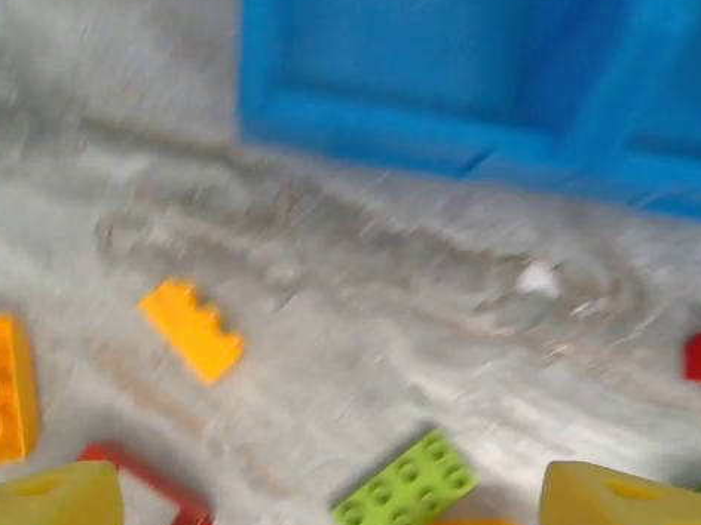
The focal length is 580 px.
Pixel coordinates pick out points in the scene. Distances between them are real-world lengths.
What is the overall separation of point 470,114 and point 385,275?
0.328ft

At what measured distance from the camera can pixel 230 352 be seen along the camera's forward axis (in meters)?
0.249

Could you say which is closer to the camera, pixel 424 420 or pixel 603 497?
pixel 603 497

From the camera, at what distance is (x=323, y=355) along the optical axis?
285 millimetres

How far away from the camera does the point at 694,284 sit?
0.315 metres

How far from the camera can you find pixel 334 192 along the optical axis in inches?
11.94

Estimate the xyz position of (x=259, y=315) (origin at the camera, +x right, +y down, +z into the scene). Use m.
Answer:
(-0.045, 0.026, 0.285)

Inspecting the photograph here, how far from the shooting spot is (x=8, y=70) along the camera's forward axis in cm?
29.8

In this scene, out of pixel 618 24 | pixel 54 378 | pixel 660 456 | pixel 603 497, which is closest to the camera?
pixel 603 497

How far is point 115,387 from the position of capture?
0.270 metres

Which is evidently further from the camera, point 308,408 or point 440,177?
point 440,177

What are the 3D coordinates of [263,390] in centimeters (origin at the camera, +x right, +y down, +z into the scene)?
(-4.2, 6.2, 27.8)

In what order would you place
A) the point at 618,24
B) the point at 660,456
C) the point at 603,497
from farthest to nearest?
1. the point at 660,456
2. the point at 618,24
3. the point at 603,497

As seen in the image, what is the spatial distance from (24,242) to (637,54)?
282 mm

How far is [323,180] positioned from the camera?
0.997 feet

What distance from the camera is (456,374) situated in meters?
0.290

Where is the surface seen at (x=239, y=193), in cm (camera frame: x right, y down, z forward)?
(-5.7, -3.5, 29.7)

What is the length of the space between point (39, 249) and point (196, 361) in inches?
4.15

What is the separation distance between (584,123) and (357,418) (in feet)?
0.542

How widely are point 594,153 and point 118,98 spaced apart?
234mm

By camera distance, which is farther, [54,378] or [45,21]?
[45,21]

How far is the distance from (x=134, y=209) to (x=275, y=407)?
12.1 centimetres

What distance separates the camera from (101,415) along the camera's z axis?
0.874 ft
